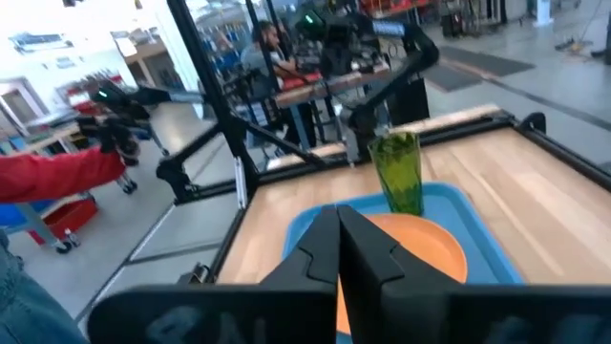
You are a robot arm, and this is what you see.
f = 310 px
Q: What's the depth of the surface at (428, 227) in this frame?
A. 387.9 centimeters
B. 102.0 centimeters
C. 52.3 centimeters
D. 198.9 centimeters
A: C
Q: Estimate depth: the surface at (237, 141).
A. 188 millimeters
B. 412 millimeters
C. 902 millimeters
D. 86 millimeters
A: C
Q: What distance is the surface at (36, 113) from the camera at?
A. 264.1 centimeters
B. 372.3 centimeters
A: B
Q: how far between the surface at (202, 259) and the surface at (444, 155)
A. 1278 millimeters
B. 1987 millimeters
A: B
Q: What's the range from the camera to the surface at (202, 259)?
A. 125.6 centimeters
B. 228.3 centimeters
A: B
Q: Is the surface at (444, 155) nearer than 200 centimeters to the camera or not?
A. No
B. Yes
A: B
